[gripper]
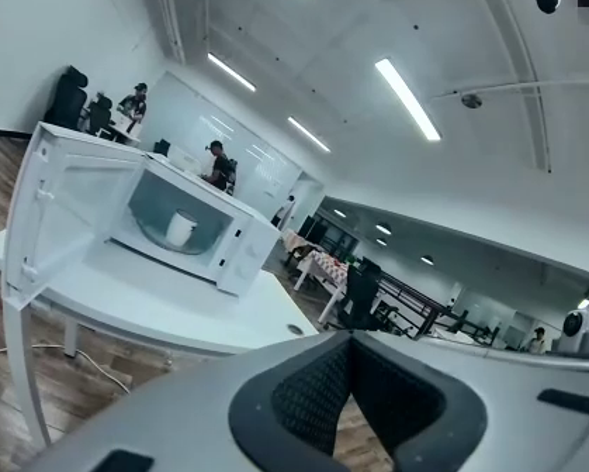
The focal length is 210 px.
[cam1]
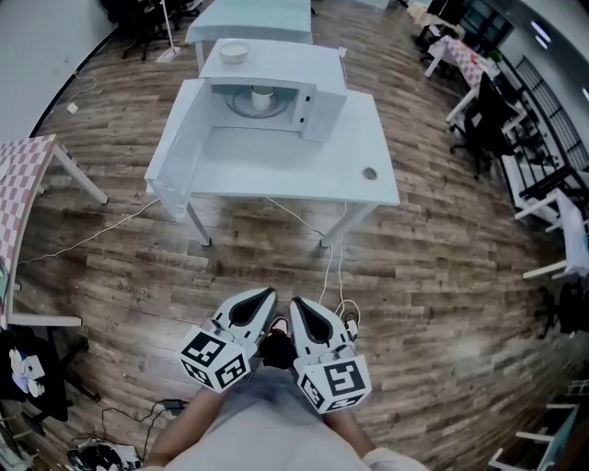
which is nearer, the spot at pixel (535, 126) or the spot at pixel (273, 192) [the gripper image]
Looks like the spot at pixel (535, 126).

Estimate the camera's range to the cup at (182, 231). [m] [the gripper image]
Approximately 0.63 m.

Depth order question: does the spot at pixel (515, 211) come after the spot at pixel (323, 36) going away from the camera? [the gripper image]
no

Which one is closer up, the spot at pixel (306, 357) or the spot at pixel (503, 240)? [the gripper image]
The spot at pixel (306, 357) is nearer the lens.

